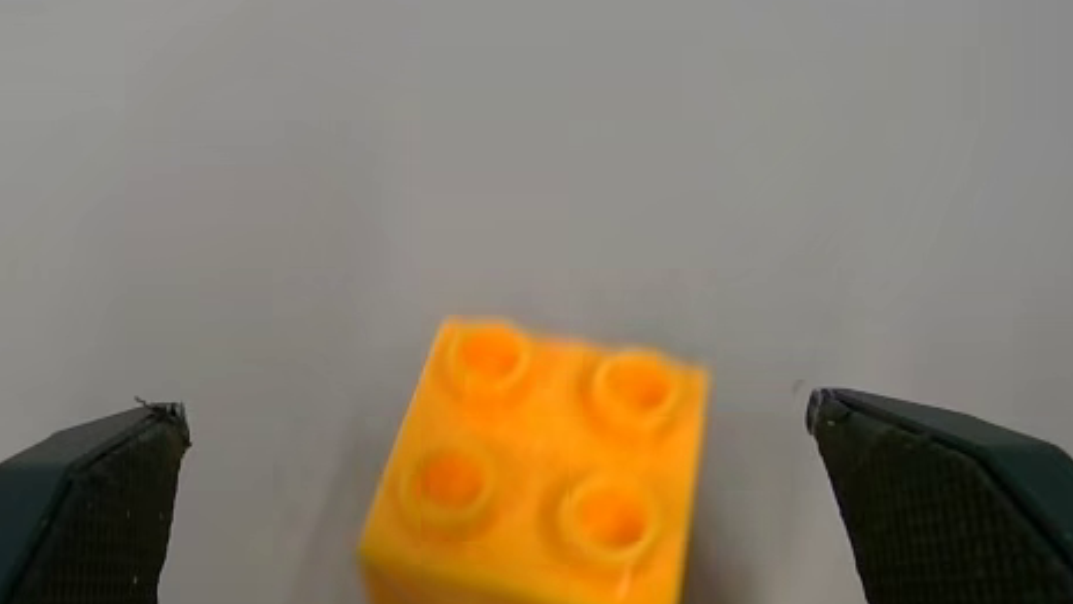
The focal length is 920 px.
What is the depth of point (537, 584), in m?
0.10
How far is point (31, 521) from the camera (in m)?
0.07
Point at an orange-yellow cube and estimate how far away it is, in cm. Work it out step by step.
Location: (537, 521)
Endpoints: (383, 474), (686, 559)
Span in the image = √((686 - 383)² + (559 - 474)²) = 315 px
True span ≈ 3.5 cm
Distance from the camera = focal length · true span / span in the image = 920 · 3.5 / 315 = 10.2 cm
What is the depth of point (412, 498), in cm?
10.5
